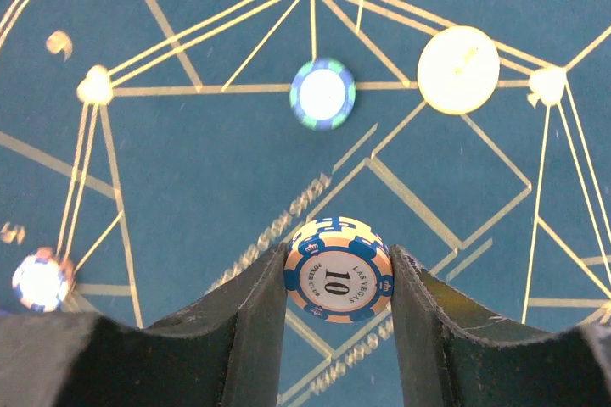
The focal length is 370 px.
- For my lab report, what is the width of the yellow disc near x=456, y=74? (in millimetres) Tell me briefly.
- A gripper closing on the yellow disc near x=456, y=74 needs an opening of about 48 millimetres.
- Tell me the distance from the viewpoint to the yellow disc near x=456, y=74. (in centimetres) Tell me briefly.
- The depth of the yellow disc near x=456, y=74 is 22.2 centimetres.
